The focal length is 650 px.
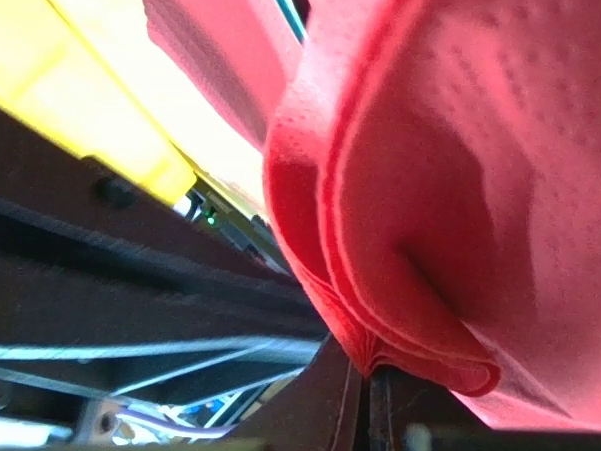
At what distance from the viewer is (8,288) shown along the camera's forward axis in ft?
0.445

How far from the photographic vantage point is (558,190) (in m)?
0.071

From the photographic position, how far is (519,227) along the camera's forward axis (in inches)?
3.25

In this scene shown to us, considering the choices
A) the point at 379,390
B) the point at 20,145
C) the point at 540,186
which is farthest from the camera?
the point at 20,145

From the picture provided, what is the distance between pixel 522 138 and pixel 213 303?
0.323 ft

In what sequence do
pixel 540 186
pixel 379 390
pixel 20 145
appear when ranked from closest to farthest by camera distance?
pixel 540 186, pixel 379 390, pixel 20 145

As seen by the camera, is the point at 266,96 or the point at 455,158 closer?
the point at 455,158

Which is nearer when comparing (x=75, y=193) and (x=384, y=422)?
(x=384, y=422)

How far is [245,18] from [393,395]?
73 mm

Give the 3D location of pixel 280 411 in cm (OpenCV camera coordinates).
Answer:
(-0.3, 2.6, 9.1)

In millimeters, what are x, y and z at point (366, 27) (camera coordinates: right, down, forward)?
(7, -22, 72)

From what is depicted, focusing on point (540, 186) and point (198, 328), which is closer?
point (540, 186)

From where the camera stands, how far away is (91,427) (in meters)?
0.188

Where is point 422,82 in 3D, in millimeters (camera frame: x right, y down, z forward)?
(14, -16, 73)

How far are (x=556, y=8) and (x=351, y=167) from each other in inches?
1.72

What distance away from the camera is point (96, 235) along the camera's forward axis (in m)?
0.145

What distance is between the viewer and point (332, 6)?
0.245 ft

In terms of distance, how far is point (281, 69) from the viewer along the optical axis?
12.7 cm

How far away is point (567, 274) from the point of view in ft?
0.272

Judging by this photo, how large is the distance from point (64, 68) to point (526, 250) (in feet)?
1.193

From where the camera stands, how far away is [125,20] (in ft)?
0.803

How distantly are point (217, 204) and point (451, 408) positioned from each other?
0.444m

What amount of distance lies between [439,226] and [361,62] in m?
0.030
